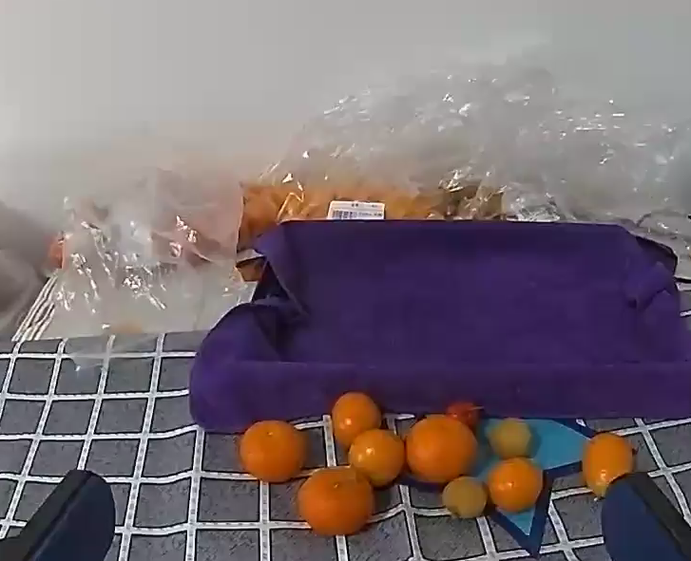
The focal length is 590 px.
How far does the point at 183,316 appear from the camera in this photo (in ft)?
1.546

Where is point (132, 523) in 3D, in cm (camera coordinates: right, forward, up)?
(-12.8, 31.1, -14.3)

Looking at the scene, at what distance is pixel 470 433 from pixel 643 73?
50.8 cm

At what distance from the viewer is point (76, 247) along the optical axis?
0.484m

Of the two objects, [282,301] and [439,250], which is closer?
[282,301]

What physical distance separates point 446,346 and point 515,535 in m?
0.167

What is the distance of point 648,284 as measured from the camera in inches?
16.79

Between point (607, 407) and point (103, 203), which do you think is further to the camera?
point (103, 203)

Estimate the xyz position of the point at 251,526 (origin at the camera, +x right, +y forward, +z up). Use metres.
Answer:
(-0.054, 0.309, -0.139)

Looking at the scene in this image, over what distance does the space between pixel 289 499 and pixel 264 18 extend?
46.9cm

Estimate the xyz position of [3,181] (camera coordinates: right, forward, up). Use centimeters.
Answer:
(-43.3, 64.3, 12.9)

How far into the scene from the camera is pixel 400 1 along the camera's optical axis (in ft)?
1.824

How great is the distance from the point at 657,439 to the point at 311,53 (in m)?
0.488

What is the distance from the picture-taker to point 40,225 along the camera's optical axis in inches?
26.69

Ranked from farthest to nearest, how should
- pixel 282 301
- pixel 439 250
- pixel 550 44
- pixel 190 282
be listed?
pixel 550 44
pixel 439 250
pixel 190 282
pixel 282 301

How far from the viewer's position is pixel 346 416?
351 mm

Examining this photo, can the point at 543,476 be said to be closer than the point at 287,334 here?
Yes

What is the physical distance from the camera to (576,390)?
1.178ft

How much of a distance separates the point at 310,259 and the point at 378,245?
64mm

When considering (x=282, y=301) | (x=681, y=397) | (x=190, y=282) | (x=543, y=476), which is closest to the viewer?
(x=543, y=476)

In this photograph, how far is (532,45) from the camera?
0.580 m

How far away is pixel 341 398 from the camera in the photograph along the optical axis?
0.363m

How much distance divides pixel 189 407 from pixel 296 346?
0.320 feet
